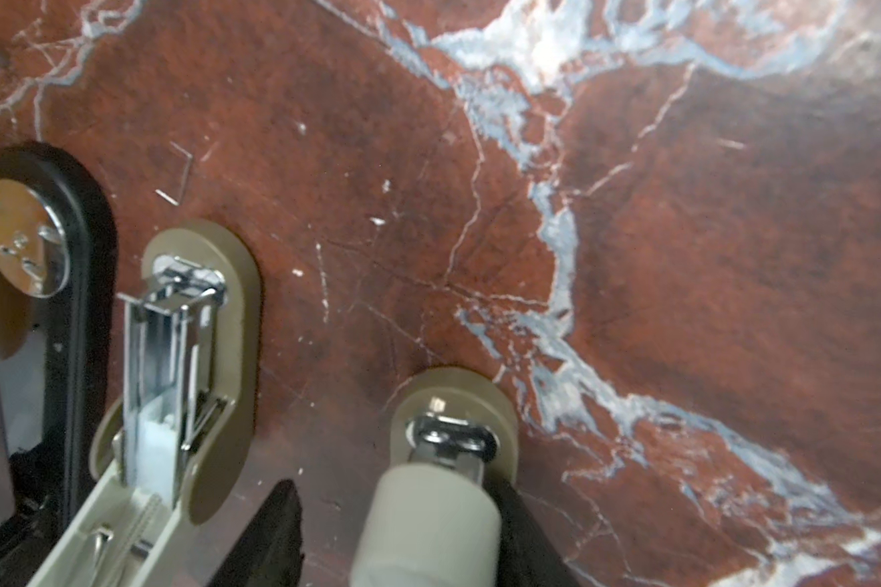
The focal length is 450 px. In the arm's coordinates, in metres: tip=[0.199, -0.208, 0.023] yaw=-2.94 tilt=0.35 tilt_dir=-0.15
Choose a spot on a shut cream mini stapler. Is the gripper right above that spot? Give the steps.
Shut cream mini stapler: at (428, 528)
Going straight down, the gripper lands at: (390, 507)
Gap right in the image ≈ 0.013 m
Gap up in the image ≈ 0.017 m (as if seen from straight overhead; perspective puts the point's pixel below the landing spot)
Image right, in the arm's axes = (cos(yaw), sin(yaw)) = (cos(-2.94), sin(-2.94)) = (-0.980, -0.200)
Image up, in the arm's axes = (-sin(yaw), cos(yaw)) = (0.200, -0.980)
Move = gap right × image right + gap up × image up = 0.013 × (-0.980, -0.200) + 0.017 × (0.200, -0.980) = (-0.009, -0.019) m
Goal = tip + move = (0.199, -0.208) + (-0.009, -0.019) = (0.190, -0.227) m
Distance to move = √((-0.009)² + (-0.019)²) = 0.021 m
Lined up (within 0.02 m)? 0.021 ≥ 0.02, so no
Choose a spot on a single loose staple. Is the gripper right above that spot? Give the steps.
Single loose staple: at (185, 178)
Going straight down, the gripper lands at: (390, 507)
Gap right in the image ≈ -0.053 m
Gap up in the image ≈ 0.059 m
Image right, in the arm's axes = (cos(yaw), sin(yaw)) = (cos(-2.94), sin(-2.94)) = (-0.980, -0.200)
Image up, in the arm's axes = (-sin(yaw), cos(yaw)) = (0.200, -0.980)
Move = gap right × image right + gap up × image up = -0.053 × (-0.980, -0.200) + 0.059 × (0.200, -0.980) = (0.064, -0.047) m
Goal = tip + move = (0.199, -0.208) + (0.064, -0.047) = (0.263, -0.255) m
Distance to move = √(0.064² + (-0.047)²) = 0.079 m
Lined up (within 0.02 m)? 0.079 ≥ 0.02, so no
